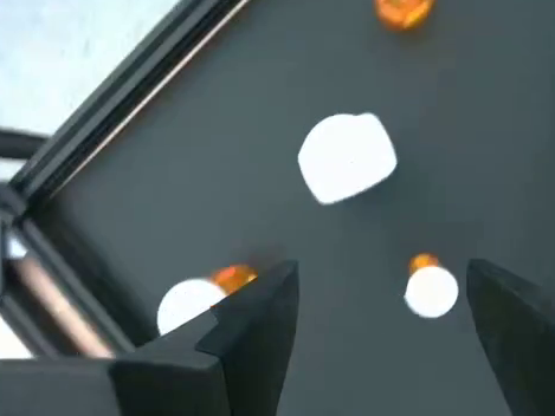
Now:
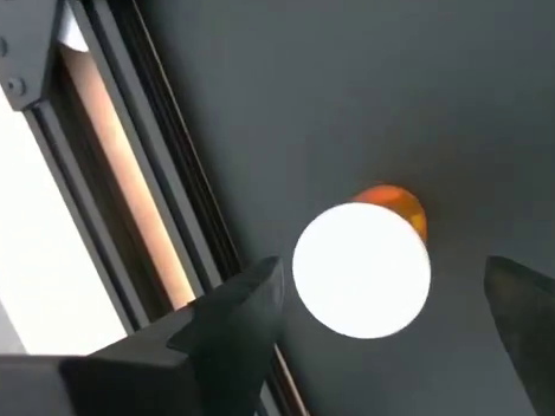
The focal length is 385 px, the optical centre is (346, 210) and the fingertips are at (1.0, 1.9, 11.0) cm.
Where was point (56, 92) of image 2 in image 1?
[11, 287]
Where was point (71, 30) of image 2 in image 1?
[13, 246]
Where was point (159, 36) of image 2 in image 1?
[70, 228]
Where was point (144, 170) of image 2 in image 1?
[79, 313]
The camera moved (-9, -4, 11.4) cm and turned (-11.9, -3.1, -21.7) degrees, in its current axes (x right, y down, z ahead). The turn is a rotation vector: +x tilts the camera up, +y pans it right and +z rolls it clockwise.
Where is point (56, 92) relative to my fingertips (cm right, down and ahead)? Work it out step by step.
Match in image 1: (11, 287)
Lens distortion: small
Without the rotation = (11, 287) rotated by (11.9, 3.1, 21.7) degrees = (52, 86)
Shift in y = 86 - 92 = -6 px, too small to triangulate
Depth ≈ 19.1 cm
Right of the camera ≈ -14.6 cm
Down from the camera ≈ -5.9 cm
From the fingertips = (right, down, depth) - fingertips = (-14.6, -5.9, 19.1) - (1.0, 1.9, 11.0) = (-15.6, -7.8, 8.1) cm
Between the fingers? no
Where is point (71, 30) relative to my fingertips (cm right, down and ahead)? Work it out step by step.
Match in image 1: (13, 246)
Lens distortion: small
Without the rotation = (13, 246) rotated by (11.9, 3.1, 21.7) degrees = (62, 47)
Shift in y = 47 - 30 = 17 px
Pixels from centre = 47 - 210 = -163 px
Depth = (focal length * move down - pixels from centre * move ahead) / shift = (385 * (-4) - (-163) * 11.4) / 17 = (-1540 - (-1858.2)) / 17 = 318.2 / 17 = 18.7 cm
Right of the camera ≈ -13.5 cm
Down from the camera ≈ -8.9 cm
From the fingertips = (right, down, depth) - fingertips = (-13.5, -8.9, 18.7) - (1.0, 1.9, 11.0) = (-14.5, -10.8, 7.7) cm
Between the fingers? no
